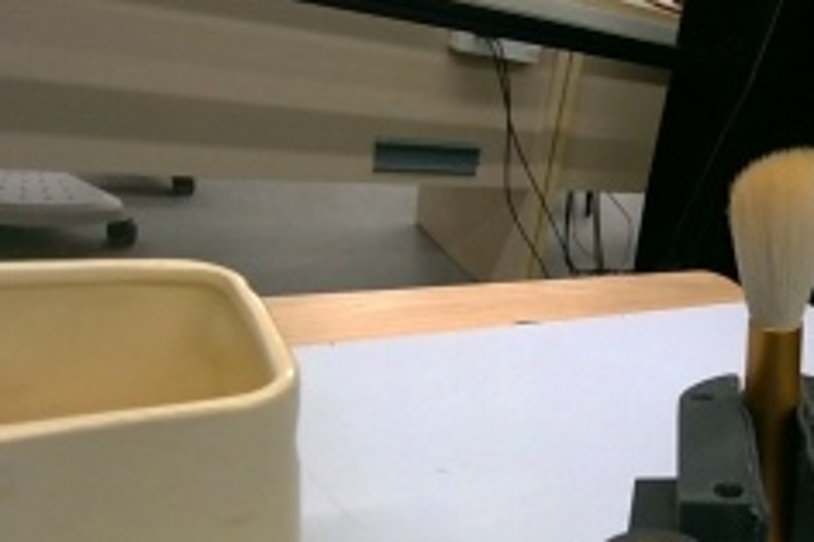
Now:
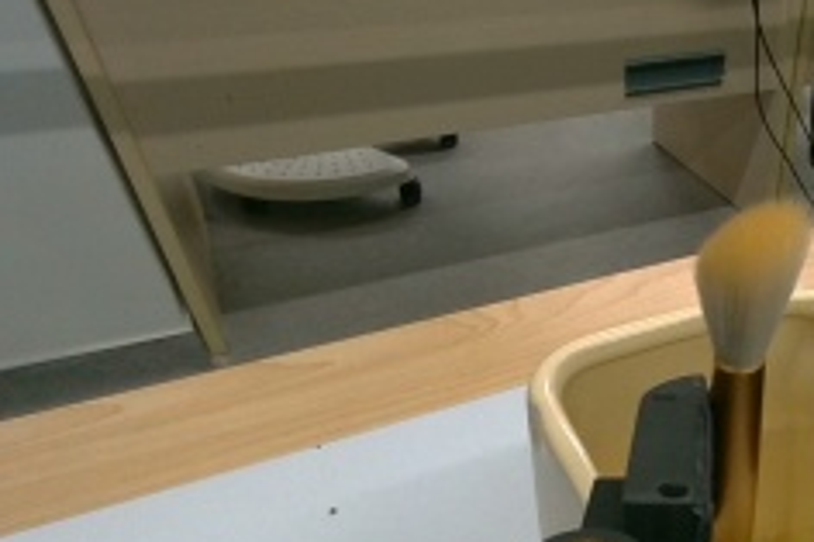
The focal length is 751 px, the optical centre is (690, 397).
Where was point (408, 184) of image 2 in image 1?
[119, 224]
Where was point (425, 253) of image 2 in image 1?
hidden
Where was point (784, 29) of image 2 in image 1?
[539, 136]
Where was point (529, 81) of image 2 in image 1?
[266, 138]
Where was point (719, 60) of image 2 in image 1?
[472, 153]
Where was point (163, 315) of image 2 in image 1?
out of view
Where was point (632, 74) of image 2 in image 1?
[381, 151]
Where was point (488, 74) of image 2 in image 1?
[218, 123]
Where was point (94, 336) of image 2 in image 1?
out of view
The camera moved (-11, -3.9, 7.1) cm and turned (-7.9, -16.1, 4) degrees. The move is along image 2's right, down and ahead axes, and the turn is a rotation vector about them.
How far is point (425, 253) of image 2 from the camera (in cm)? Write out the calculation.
Match in image 1: hidden, so can't triangulate
Depth ≈ 153.9 cm
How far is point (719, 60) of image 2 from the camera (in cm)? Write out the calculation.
Match in image 1: (472, 153)
Lens distortion: small
With the camera's turn undone = (472, 153) rotated by (7.9, 16.1, -4) degrees = (663, 55)
Parallax in x = 663 - 719 = -56 px
Pixels from centre = 663 - 690 = -27 px
Depth = (focal length · move right - pixels from centre · move ahead) / parallax = (751 · (-11) - (-27) · 7.1) / (-56) = (-8261 - (-191.7)) / (-56) = -8069.3 / (-56) = 144.1 cm
